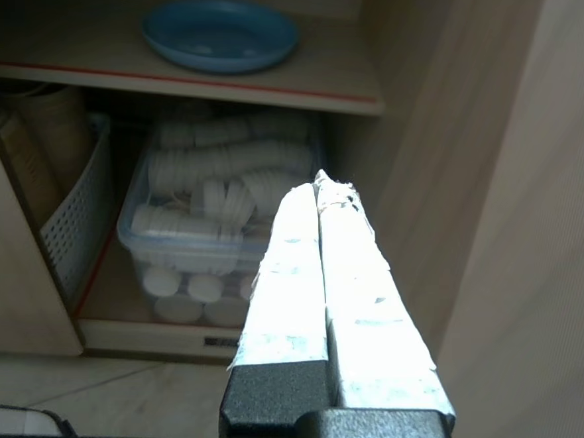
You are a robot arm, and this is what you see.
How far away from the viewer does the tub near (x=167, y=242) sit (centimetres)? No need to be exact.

57 cm from the camera.

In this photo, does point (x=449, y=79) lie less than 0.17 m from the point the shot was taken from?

No.

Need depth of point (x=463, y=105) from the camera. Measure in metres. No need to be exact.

Roughly 0.32 m from the viewpoint.

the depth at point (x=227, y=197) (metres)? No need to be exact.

Maybe 0.65 m.

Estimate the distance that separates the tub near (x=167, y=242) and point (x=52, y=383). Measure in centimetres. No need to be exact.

Somewhere around 37 cm.

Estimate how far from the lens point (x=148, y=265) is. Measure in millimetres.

622 mm, roughly.

